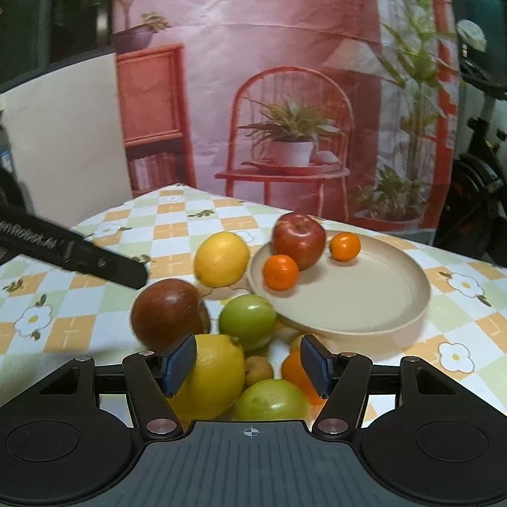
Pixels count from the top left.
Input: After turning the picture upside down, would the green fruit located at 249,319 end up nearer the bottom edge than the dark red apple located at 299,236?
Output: No.
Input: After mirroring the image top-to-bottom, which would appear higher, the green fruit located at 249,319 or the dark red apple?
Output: The green fruit.
